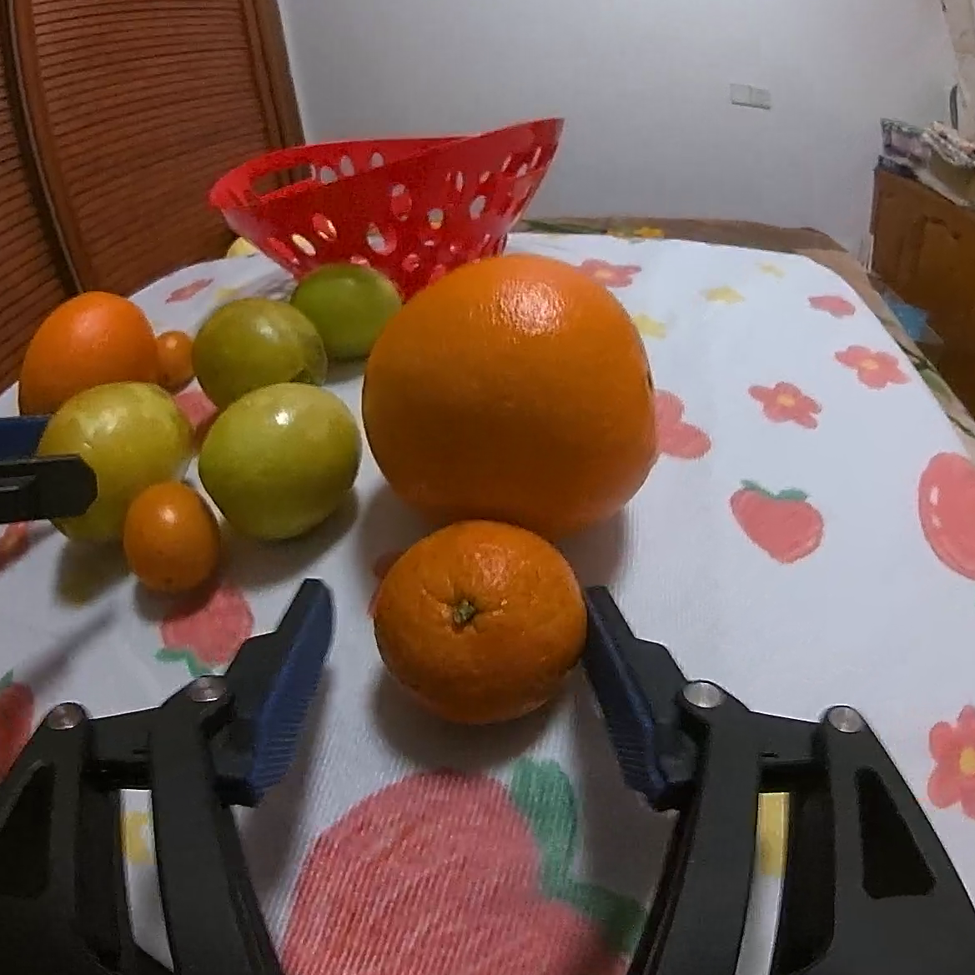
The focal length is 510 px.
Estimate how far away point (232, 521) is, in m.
0.150
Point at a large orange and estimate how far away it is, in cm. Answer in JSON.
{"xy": [510, 397], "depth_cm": 10.7}
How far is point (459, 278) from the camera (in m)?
0.125
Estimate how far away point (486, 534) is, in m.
0.105
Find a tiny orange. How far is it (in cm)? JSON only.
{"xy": [172, 536], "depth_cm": 13.8}
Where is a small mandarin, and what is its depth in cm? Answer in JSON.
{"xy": [480, 622], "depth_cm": 9.1}
